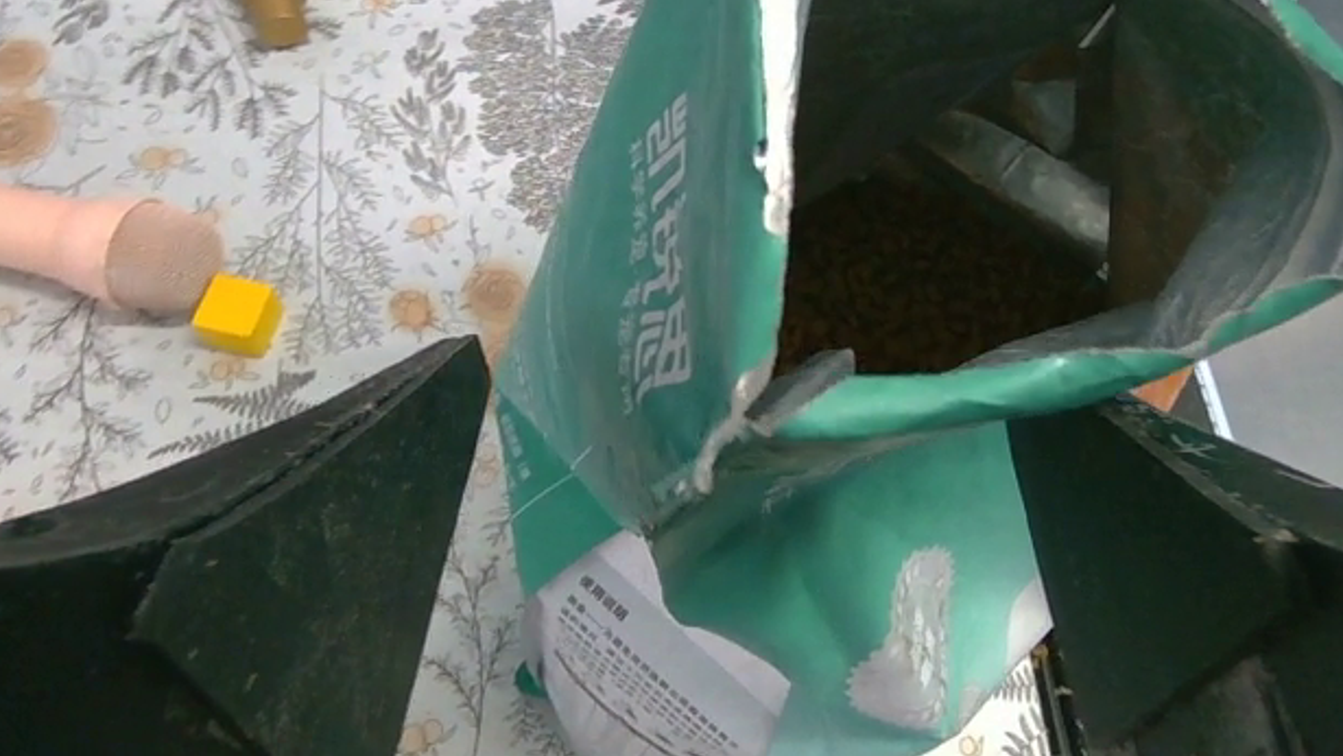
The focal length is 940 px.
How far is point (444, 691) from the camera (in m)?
0.38
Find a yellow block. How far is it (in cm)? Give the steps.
Pixel: (236, 311)
Edges: (229, 350), (246, 280)
Size in pixels = sqrt((246 - 229)**2 + (350 - 280)**2) = 72 px
Physical size ~ 3.1 cm
Distance = focal length * physical size / size in pixels = 940 * 3.1 / 72 = 40.5 cm
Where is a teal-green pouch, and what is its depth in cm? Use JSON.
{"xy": [854, 508], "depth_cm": 17.8}
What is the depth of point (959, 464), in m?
0.20
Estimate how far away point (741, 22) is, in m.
0.09
